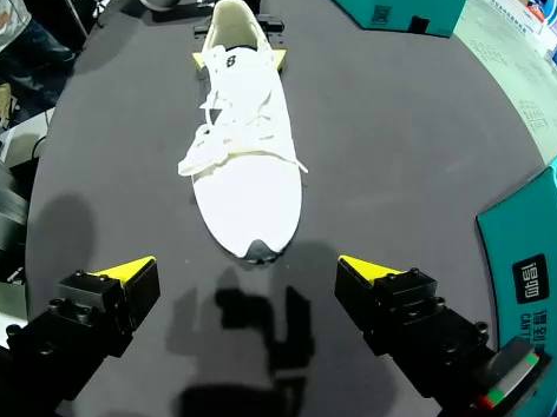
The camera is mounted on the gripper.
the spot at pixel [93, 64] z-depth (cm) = 33.3
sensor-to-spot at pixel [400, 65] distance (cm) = 35.1
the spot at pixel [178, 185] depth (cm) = 26.0
